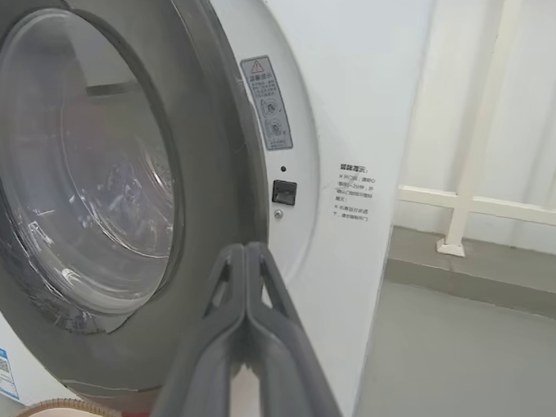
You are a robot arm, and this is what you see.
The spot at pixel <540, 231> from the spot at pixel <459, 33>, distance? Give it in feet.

2.1 feet

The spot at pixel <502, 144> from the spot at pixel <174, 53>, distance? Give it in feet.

4.1 feet

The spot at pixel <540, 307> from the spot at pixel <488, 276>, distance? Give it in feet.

0.5 feet

